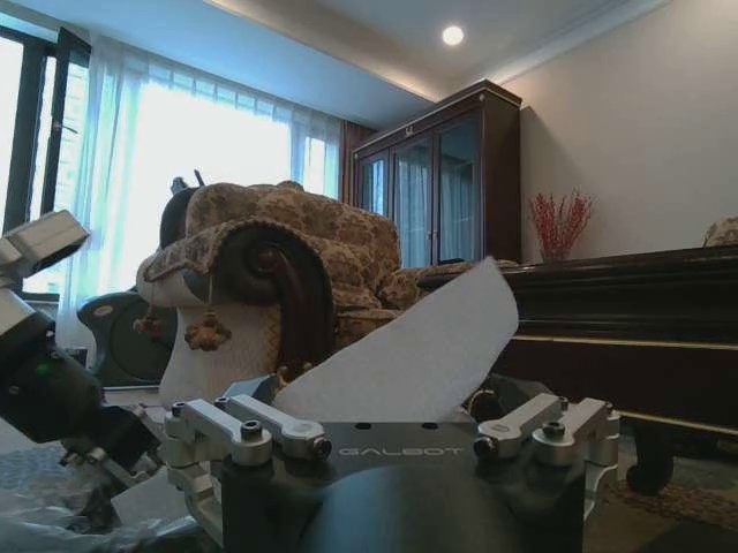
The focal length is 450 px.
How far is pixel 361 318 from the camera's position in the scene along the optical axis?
4.099 feet

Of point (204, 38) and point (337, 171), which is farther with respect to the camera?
point (337, 171)

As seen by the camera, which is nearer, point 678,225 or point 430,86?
point 678,225

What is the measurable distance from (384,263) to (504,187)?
4.968 ft

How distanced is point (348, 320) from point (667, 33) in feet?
9.062

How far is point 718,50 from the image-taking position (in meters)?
2.419

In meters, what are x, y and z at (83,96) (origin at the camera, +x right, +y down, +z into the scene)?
(-2.018, -1.336, 3.214)

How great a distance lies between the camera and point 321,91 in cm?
384.8

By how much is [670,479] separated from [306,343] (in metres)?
1.115

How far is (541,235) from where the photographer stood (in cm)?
293.6

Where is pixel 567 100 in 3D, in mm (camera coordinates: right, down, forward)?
(1389, -1249, 3098)

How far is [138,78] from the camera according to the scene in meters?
3.401

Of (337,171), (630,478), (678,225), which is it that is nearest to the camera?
(630,478)

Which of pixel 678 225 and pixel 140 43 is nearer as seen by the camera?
pixel 678 225

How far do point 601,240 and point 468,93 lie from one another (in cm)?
136.2

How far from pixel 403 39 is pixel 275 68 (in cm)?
101.0

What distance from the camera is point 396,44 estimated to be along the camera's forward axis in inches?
138.28

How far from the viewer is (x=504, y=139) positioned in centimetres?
323.6

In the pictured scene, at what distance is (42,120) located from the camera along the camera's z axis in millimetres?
3102

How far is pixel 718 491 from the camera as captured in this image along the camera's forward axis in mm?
1238

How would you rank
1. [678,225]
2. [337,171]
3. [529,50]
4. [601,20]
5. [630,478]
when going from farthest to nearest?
[337,171], [529,50], [601,20], [678,225], [630,478]

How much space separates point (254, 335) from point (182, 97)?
3174 millimetres

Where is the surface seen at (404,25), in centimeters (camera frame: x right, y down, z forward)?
(28.1, -187.0, 328.2)
